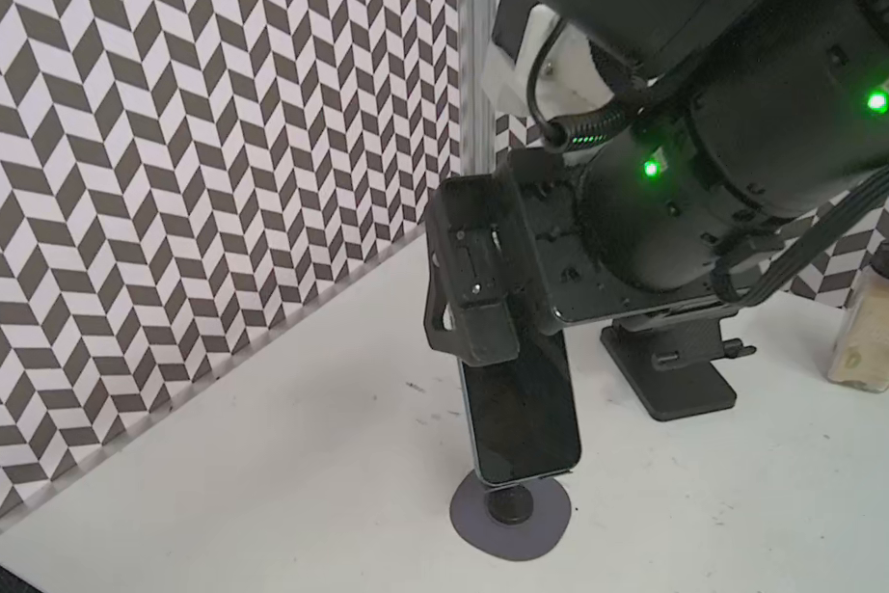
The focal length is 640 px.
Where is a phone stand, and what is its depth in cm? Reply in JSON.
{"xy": [513, 523], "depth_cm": 46.1}
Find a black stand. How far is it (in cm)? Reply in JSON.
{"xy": [660, 358], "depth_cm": 49.8}
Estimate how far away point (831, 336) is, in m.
0.568
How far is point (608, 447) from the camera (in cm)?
50.4
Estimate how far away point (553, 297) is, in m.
0.230
